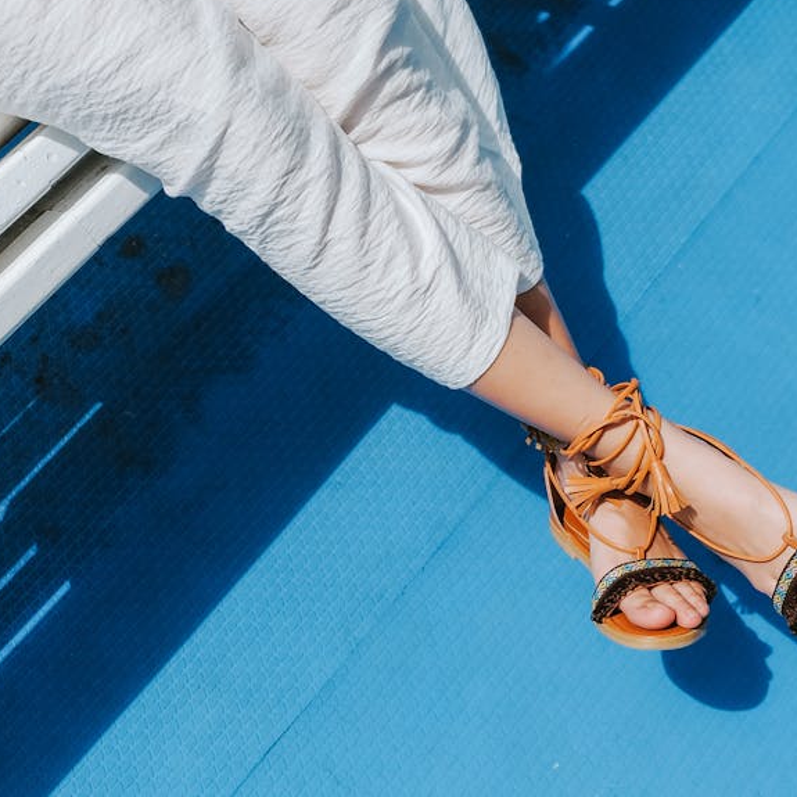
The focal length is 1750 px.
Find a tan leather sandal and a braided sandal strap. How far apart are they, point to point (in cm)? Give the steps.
Tan leather sandal: at (602, 487), depth ≈ 145.0 cm
Braided sandal strap: at (643, 580), depth ≈ 142.3 cm
Offset across the image ≈ 7.8 cm
Depth offset = 145.0 - 142.3 = 2.7 cm
Total distance = √(offset across the image² + depth offset²) = √(7.8² + 2.7²) = 8.3 cm
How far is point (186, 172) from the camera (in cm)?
125.3
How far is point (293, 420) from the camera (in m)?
1.680
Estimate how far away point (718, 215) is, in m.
1.731
